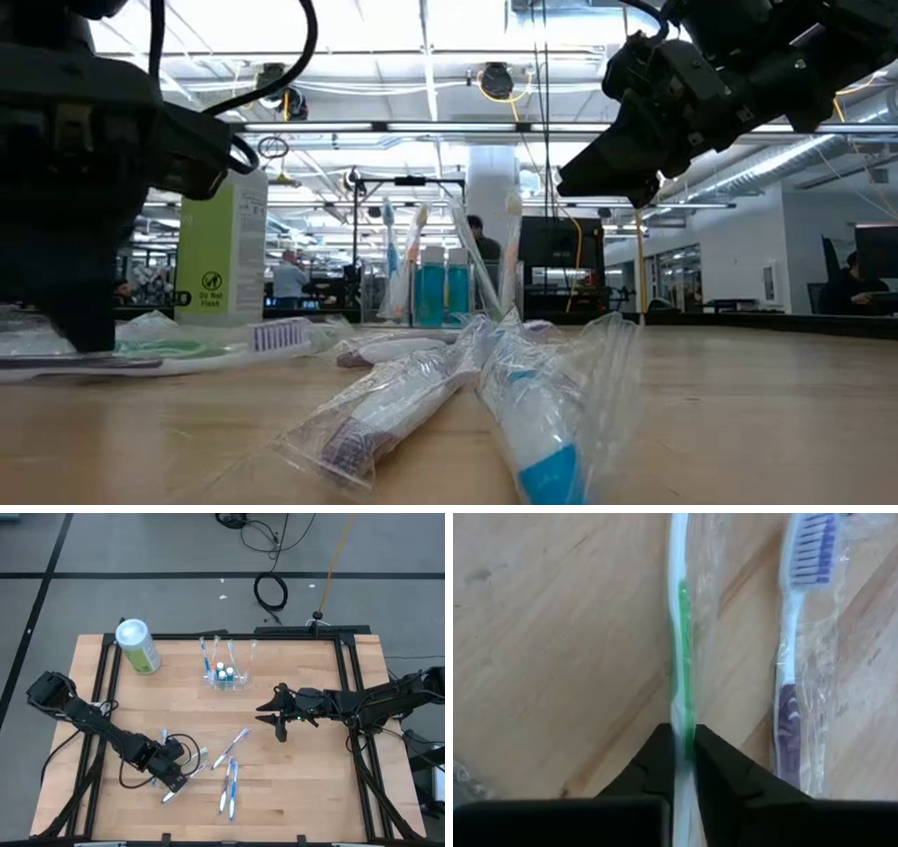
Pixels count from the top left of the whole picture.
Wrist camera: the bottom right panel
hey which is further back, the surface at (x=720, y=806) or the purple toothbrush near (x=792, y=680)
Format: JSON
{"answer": "purple toothbrush near (x=792, y=680)"}

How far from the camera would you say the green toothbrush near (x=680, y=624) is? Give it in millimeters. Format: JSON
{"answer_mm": 107}

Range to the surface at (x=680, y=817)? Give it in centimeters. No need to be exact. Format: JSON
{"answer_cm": 11}

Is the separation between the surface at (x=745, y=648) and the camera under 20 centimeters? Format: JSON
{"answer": true}

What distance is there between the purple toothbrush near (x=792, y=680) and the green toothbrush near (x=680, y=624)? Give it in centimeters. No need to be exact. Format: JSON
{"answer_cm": 5}

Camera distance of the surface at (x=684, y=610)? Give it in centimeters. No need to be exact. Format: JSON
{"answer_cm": 11}

